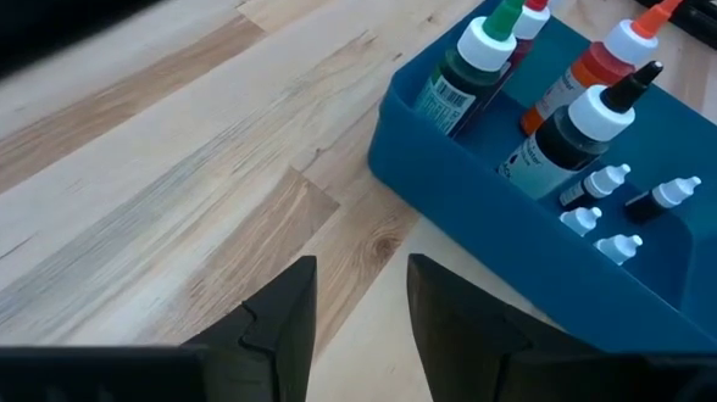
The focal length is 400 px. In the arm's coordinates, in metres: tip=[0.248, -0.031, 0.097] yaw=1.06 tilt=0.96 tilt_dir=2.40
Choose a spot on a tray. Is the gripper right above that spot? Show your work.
Tray: at (637, 306)
Spot straight below the gripper: (282, 357)
Error right in the picture ≈ 0.174 m
Error up in the picture ≈ 0.025 m
Picture right, in the arm's axes = (cos(yaw), sin(yaw)) = (cos(1.06), sin(1.06)) = (0.489, 0.872)
Picture up, in the arm's axes = (-sin(yaw), cos(yaw)) = (-0.872, 0.489)
Move = error right × picture right + error up × picture up = 0.174 × (0.489, 0.872) + 0.025 × (-0.872, 0.489) = (0.063, 0.164) m
New position = tip + move = (0.248, -0.031) + (0.063, 0.164) = (0.311, 0.133) m
Distance to move = √(0.063² + 0.164²) = 0.176 m
Lined up (within 0.02 m)? 0.176 ≥ 0.02, so no
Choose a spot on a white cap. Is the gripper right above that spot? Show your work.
White cap: at (485, 51)
Spot straight below the gripper: (282, 357)
Error right in the picture ≈ 0.078 m
Error up in the picture ≈ 0.140 m
Picture right, in the arm's axes = (cos(yaw), sin(yaw)) = (cos(1.06), sin(1.06)) = (0.489, 0.872)
Picture up, in the arm's axes = (-sin(yaw), cos(yaw)) = (-0.872, 0.489)
Move = error right × picture right + error up × picture up = 0.078 × (0.489, 0.872) + 0.140 × (-0.872, 0.489) = (-0.084, 0.136) m
New position = tip + move = (0.248, -0.031) + (-0.084, 0.136) = (0.164, 0.105) m
Distance to move = √((-0.084)² + 0.136²) = 0.160 m
Lined up (within 0.02 m)? 0.160 ≥ 0.02, so no
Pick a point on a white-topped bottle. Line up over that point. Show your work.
White-topped bottle: at (604, 179)
Spot straight below the gripper: (282, 357)
Error right in the picture ≈ 0.205 m
Error up in the picture ≈ 0.119 m
Picture right, in the arm's axes = (cos(yaw), sin(yaw)) = (cos(1.06), sin(1.06)) = (0.489, 0.872)
Picture up, in the arm's axes = (-sin(yaw), cos(yaw)) = (-0.872, 0.489)
Move = error right × picture right + error up × picture up = 0.205 × (0.489, 0.872) + 0.119 × (-0.872, 0.489) = (-0.004, 0.237) m
New position = tip + move = (0.248, -0.031) + (-0.004, 0.237) = (0.244, 0.206) m
Distance to move = √((-0.004)² + 0.237²) = 0.237 m
Lined up before the move (within 0.02 m)? 0.237 ≥ 0.02, so no
